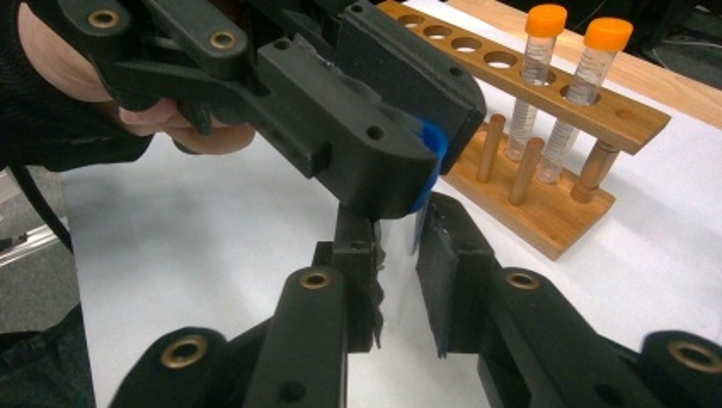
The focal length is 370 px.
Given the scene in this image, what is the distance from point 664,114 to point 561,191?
78mm

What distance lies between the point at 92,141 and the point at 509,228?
0.267 m

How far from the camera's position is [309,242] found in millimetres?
275

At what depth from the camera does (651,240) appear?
0.832 feet

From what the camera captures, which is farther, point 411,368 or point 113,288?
point 113,288

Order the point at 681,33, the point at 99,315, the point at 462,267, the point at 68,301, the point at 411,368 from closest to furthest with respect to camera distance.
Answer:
1. the point at 462,267
2. the point at 411,368
3. the point at 99,315
4. the point at 68,301
5. the point at 681,33

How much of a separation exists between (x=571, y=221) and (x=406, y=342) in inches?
5.49

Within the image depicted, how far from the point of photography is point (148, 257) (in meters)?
0.279

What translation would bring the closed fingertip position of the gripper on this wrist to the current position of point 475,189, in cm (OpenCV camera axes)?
(7.8, -1.9, 16.4)

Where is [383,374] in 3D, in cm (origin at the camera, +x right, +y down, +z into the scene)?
(1.4, 9.8, 21.2)

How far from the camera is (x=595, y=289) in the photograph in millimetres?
234

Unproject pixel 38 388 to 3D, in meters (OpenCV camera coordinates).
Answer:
(-0.245, 0.141, 0.281)

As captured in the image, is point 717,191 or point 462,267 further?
point 717,191

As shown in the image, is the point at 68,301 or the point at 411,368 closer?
the point at 411,368

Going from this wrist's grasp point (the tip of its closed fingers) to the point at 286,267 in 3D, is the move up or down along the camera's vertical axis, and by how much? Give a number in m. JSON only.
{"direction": "down", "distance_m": 0.037}

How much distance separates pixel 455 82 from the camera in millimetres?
79

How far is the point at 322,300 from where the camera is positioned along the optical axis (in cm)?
6.5

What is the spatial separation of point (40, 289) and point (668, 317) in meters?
1.382

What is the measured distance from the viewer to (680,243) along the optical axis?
0.251 meters

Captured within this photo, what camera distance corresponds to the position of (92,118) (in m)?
0.173

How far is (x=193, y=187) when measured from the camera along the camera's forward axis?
32.1cm

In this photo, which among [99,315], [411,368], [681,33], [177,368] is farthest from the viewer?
[681,33]

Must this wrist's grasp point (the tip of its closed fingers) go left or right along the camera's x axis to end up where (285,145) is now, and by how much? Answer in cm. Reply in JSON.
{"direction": "left", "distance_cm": 2.4}

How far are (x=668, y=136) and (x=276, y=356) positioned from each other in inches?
15.45

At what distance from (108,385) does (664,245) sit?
37.1cm

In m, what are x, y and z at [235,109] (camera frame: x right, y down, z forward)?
(-0.027, -0.020, 0.079)

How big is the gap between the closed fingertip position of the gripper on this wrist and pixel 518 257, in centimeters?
17.5
